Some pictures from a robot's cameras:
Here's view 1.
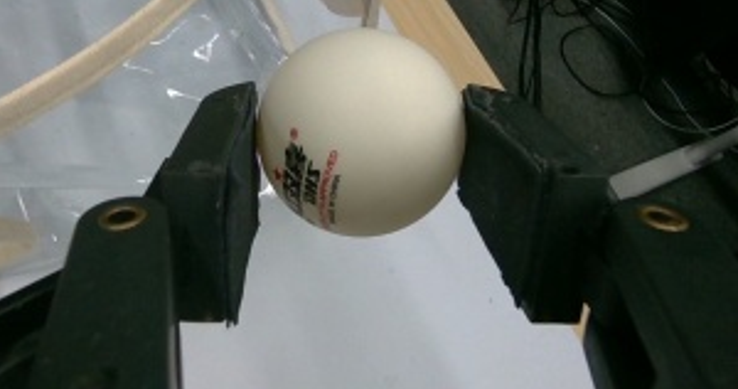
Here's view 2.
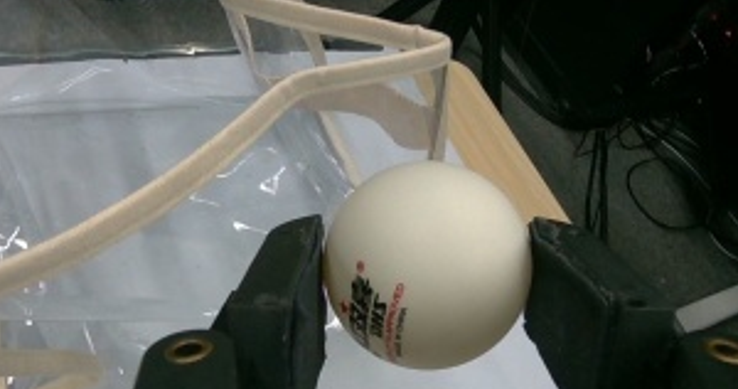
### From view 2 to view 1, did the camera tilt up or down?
down

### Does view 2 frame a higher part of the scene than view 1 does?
yes

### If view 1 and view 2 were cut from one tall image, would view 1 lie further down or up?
down

